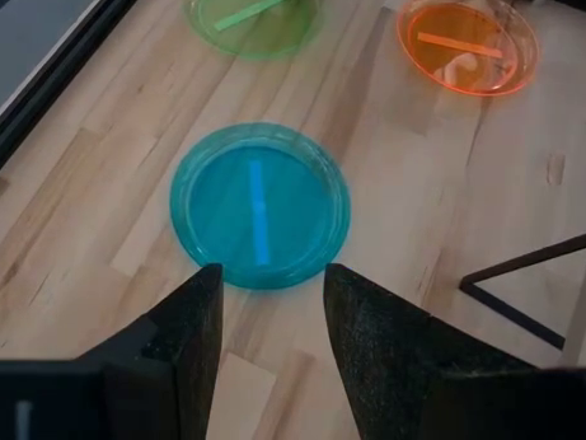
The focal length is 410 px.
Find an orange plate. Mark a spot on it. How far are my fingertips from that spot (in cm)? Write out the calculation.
Where the fingertips would meet: pixel (281, 287), depth ~ 11.0 cm
Orange plate: pixel (467, 40), depth ~ 46.6 cm
Forward = object depth - fingertip depth = 46.6 - 11.0 = 35.6 cm
Right of the fingertips ~ 24.6 cm
Down from the fingertips ~ -21.9 cm
Total distance = sqrt(forward**2 + right**2 + down**2) = sqrt(35.6**2 + 24.6**2 + (-21.9)**2) = 48.5 cm
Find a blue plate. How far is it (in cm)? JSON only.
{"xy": [258, 197], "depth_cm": 37.3}
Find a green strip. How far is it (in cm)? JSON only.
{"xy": [253, 9], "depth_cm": 46.1}
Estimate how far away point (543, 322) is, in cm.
34.9
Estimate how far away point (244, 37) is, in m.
0.45
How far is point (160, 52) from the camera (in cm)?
42.9
